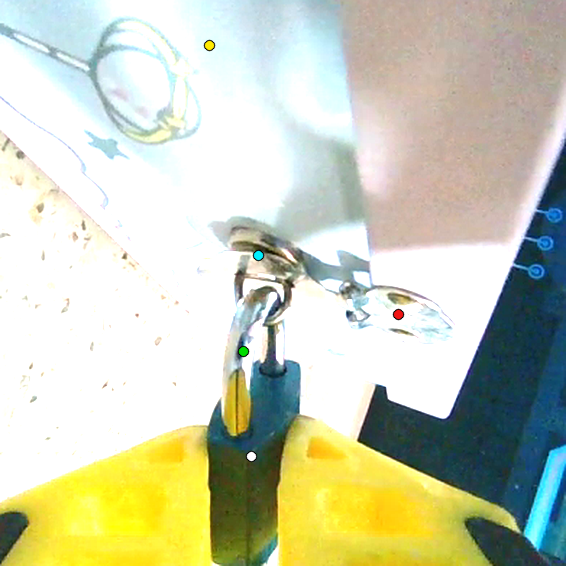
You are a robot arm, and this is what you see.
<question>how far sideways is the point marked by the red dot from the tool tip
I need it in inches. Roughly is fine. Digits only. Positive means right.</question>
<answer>1</answer>
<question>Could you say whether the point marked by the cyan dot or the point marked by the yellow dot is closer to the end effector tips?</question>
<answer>point marked by the cyan dot</answer>
